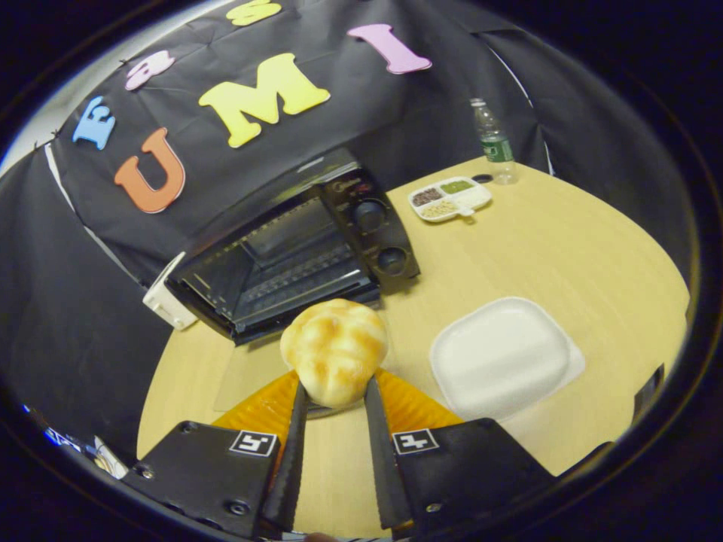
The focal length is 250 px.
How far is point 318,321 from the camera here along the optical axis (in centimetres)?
13.9

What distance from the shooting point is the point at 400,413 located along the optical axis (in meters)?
0.088

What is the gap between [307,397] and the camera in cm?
11.1

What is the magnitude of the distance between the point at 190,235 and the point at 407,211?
2.426 feet

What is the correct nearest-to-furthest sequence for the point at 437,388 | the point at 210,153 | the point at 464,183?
the point at 437,388
the point at 464,183
the point at 210,153

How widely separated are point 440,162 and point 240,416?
825 mm

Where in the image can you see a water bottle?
(494, 143)

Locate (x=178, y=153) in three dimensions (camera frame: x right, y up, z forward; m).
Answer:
(-0.594, 0.463, 0.539)

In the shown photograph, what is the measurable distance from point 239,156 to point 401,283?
2.193 ft

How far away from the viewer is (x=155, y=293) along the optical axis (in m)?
0.433

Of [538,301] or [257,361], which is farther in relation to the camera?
[257,361]

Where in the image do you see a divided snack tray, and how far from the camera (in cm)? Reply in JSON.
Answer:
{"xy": [449, 199], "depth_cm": 44.1}

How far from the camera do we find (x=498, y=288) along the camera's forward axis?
27.4 centimetres

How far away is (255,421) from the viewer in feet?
0.245

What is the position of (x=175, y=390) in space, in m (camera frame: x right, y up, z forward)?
(-0.420, -0.317, 0.367)

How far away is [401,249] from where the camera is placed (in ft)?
1.034

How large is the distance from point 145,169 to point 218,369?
781 millimetres

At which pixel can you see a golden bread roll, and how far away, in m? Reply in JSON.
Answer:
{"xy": [334, 350], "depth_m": 0.126}

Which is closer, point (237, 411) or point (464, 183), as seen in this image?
point (237, 411)

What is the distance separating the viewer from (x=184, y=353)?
45.5 cm

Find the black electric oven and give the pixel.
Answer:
[302,252]
